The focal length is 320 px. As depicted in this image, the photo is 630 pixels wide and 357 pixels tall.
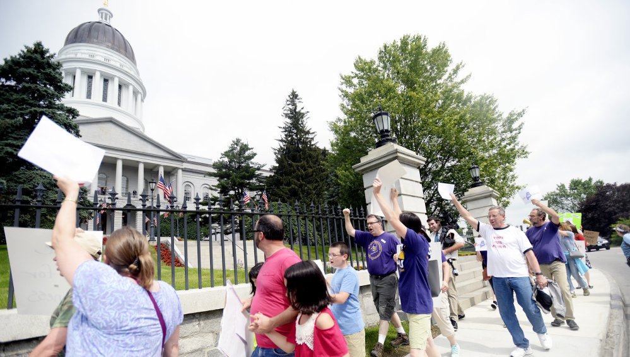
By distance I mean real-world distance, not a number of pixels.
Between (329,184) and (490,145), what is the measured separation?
16421 mm

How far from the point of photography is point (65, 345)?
1863mm

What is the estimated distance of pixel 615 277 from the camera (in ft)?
38.1

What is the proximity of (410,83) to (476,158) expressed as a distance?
253 inches

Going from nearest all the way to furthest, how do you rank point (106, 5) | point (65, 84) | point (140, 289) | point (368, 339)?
point (140, 289) → point (368, 339) → point (65, 84) → point (106, 5)

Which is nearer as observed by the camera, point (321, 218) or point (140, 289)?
point (140, 289)

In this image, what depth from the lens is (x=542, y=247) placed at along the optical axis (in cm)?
595

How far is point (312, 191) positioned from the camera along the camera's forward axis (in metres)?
30.7

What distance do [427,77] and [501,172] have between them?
7783mm

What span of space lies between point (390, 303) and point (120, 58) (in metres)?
64.0

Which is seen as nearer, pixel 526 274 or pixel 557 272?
pixel 526 274

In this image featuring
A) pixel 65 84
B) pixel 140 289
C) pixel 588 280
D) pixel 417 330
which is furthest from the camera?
pixel 65 84

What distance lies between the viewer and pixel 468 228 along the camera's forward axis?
1109 inches

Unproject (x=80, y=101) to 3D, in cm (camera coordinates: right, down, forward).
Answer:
(-3516, -1153, 4747)

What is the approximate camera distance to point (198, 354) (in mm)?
3678

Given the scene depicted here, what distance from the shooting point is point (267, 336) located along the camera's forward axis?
2340mm

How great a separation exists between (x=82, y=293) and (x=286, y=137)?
33.9 m

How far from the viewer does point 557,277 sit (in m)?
5.84

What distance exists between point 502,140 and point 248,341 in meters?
22.5

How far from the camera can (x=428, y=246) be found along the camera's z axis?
3.91 meters

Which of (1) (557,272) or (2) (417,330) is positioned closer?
(2) (417,330)

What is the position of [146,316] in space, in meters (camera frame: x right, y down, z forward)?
(-0.89, 0.73, 1.68)

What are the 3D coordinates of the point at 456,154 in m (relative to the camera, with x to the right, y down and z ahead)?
(8.93, -1.51, 19.94)
